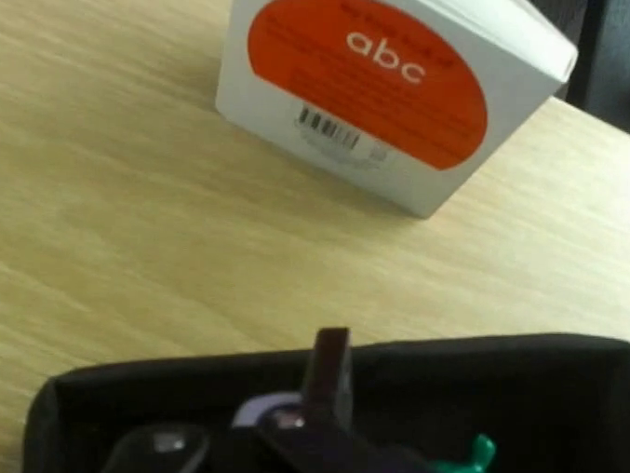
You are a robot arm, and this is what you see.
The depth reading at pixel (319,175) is 10.2 inches.
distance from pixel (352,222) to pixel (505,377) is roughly 3.2 inches
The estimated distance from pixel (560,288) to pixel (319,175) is 4.2 inches.
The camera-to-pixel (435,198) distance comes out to 9.8 inches.
